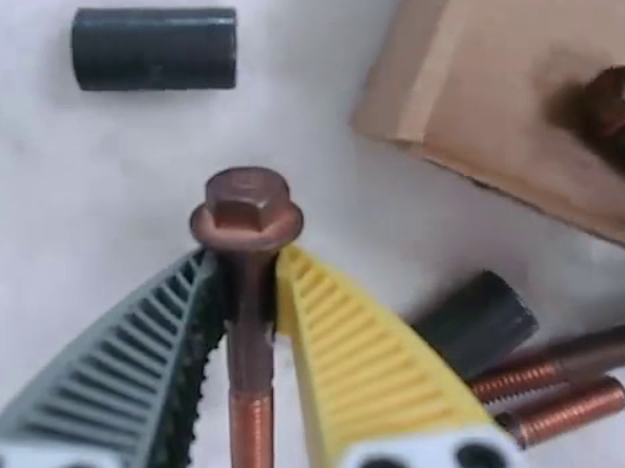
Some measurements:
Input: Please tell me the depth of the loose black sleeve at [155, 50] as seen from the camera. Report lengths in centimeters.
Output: Somewhere near 13.0 cm.
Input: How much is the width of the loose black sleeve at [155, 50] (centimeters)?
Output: 1.8 cm or so.
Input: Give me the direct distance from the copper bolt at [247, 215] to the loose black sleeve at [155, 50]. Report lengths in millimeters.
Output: About 43 mm, straight-line.
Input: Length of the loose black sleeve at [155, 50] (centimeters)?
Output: It's about 3.5 cm long.
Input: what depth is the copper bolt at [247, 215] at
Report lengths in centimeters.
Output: The camera is 11.3 cm from the copper bolt at [247, 215].
